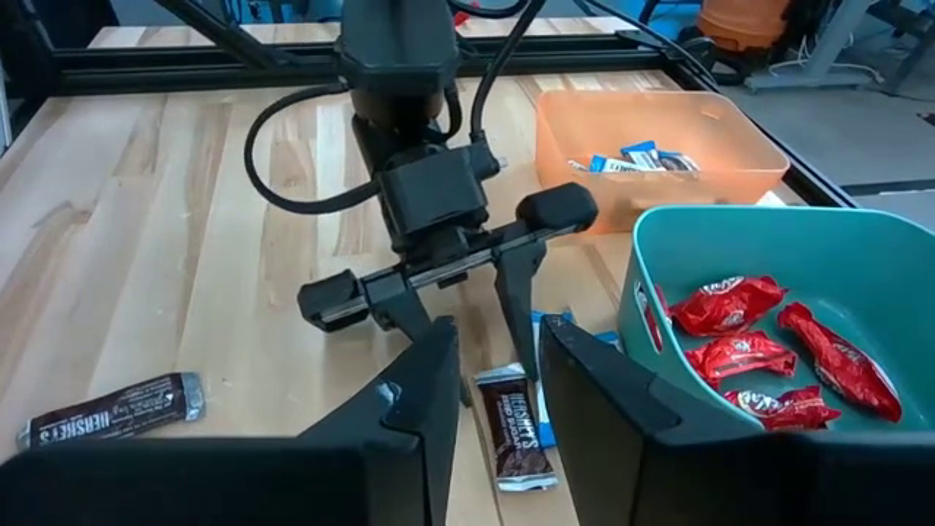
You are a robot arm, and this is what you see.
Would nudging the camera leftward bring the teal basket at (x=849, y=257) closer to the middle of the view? no
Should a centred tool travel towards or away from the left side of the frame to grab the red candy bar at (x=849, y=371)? away from
